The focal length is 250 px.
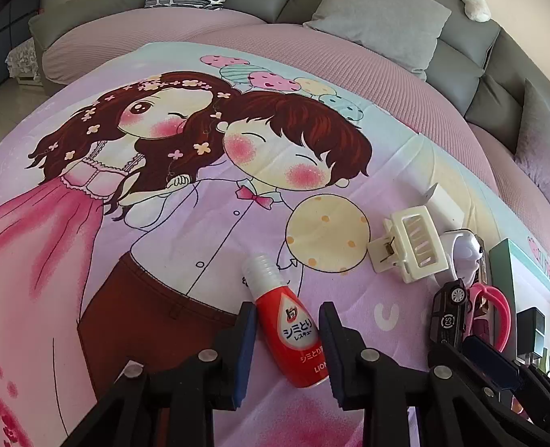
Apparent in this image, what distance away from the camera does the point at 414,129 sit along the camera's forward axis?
0.318 m

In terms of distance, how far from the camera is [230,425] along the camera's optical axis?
0.088 meters

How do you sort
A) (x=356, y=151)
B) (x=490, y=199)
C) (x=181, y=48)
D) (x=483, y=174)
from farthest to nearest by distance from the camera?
(x=483, y=174), (x=181, y=48), (x=490, y=199), (x=356, y=151)

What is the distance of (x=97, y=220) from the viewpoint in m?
0.128

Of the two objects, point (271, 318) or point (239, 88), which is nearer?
point (271, 318)

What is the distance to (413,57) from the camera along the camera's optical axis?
53.7 centimetres

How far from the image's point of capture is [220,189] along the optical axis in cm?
16.4

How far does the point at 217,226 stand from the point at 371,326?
0.114 metres

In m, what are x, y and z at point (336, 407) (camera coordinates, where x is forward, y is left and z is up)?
(0.102, -0.032, -0.097)

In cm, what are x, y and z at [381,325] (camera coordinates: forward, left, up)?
(13.6, -6.7, -6.4)

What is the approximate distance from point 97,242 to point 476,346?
25.8 cm

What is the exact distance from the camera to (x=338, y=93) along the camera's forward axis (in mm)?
293

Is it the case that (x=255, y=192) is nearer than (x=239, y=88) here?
Yes

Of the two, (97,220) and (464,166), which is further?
(464,166)

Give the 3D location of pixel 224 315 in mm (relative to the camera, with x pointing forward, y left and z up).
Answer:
(120, 26, -47)

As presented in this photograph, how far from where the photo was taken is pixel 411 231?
15.5 cm

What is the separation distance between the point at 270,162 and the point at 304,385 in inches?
5.98

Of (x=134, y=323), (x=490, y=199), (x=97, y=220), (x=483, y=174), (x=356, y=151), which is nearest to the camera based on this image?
(x=134, y=323)

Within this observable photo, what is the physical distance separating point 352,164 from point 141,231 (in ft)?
0.568

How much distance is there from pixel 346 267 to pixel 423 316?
7.1cm

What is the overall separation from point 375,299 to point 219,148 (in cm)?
15.7

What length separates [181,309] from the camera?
11.6cm

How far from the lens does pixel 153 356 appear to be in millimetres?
98
